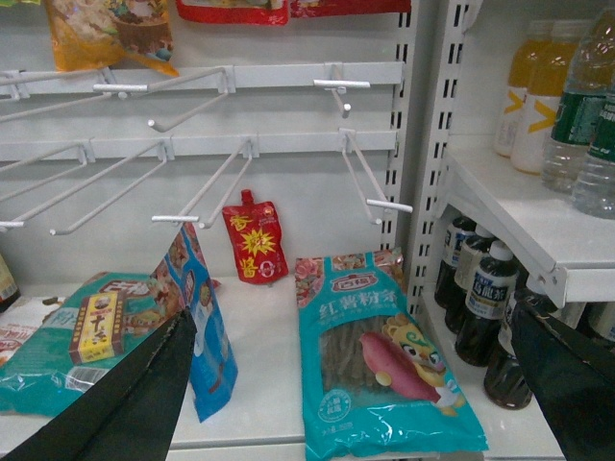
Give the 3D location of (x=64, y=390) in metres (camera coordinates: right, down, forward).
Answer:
(-0.308, 0.185, 0.475)

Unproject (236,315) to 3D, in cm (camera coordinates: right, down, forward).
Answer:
(-13.1, 12.5, 65.0)

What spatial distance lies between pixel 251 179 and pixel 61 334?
359mm

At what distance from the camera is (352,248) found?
2.415 ft

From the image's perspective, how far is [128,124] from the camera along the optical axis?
59.2 centimetres

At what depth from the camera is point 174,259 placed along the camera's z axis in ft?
1.42

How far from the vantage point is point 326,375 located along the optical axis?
19.82 inches

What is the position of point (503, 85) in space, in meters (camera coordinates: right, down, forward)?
(0.291, -0.241, 0.594)

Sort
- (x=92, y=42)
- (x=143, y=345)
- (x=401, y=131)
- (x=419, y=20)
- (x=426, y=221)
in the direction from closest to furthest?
(x=143, y=345) → (x=92, y=42) → (x=419, y=20) → (x=401, y=131) → (x=426, y=221)

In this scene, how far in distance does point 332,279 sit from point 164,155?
34.0cm

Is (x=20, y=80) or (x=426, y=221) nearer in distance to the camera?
(x=20, y=80)

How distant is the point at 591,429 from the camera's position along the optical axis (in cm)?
7.7

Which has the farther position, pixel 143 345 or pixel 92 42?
pixel 92 42

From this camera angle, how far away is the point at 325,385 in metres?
0.49

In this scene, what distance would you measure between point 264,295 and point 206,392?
258 mm

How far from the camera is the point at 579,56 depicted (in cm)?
43.1

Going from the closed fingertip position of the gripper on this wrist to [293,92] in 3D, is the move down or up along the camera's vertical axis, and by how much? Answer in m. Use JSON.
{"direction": "up", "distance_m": 0.246}

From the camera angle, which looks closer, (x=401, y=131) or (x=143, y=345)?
(x=143, y=345)

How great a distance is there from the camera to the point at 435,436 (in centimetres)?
42.3

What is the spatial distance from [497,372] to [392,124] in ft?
1.33

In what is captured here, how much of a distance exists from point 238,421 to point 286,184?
1.224 feet

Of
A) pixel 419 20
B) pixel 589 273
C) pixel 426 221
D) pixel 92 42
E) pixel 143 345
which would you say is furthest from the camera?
pixel 426 221

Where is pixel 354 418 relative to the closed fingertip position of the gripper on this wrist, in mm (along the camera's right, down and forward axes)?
(36, 180, 339)

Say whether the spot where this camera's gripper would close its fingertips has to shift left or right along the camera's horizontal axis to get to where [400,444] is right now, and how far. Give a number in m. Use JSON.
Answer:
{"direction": "right", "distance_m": 0.085}

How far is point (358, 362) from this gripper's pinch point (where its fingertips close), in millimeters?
428

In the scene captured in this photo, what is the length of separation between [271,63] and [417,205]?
1.139 ft

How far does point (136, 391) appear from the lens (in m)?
0.07
